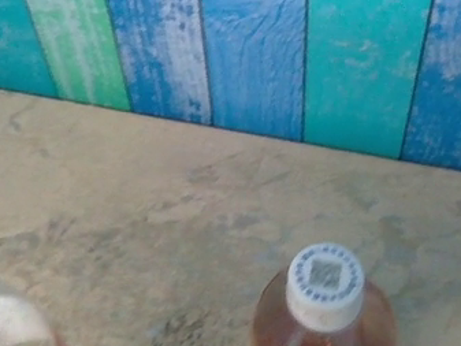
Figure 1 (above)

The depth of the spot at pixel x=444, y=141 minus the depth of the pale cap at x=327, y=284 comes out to 26.6 cm.
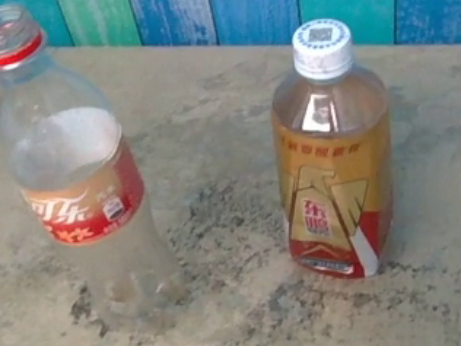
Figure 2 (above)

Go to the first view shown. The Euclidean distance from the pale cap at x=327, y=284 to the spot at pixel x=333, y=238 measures 23.4 cm.
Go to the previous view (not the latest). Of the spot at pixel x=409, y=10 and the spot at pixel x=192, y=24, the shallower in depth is the spot at pixel x=409, y=10.
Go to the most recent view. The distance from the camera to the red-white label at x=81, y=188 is 28.4 cm.
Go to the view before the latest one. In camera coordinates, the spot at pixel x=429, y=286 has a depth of 40.6 cm.
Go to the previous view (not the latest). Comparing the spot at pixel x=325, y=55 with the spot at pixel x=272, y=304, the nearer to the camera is the spot at pixel x=272, y=304.
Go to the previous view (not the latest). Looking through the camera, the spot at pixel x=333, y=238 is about 44.0 cm away.
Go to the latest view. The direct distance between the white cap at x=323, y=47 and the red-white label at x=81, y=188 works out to 13.9 cm.
